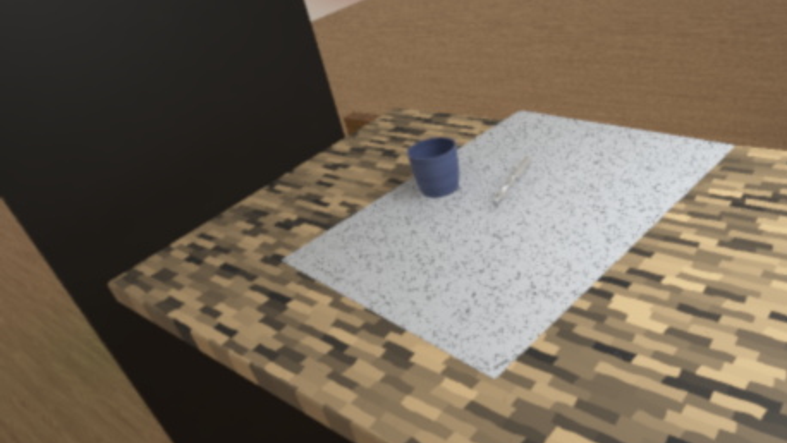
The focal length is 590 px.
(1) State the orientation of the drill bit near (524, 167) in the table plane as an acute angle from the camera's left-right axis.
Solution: approximately 59°
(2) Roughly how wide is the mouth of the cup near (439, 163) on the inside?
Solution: approximately 0.056 m
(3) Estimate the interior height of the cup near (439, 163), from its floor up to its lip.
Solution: approximately 0.052 m
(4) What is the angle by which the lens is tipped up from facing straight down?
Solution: approximately 60°
